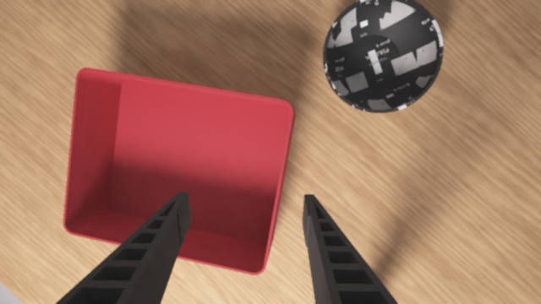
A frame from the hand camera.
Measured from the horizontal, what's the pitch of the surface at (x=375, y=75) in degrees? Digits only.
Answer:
0
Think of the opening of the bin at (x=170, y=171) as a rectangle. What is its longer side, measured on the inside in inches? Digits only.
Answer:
12.8
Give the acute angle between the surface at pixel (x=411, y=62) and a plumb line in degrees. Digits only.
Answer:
51
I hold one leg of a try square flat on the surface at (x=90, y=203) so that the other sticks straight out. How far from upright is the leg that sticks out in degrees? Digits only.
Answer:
90
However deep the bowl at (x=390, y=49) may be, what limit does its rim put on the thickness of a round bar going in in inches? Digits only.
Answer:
6.5
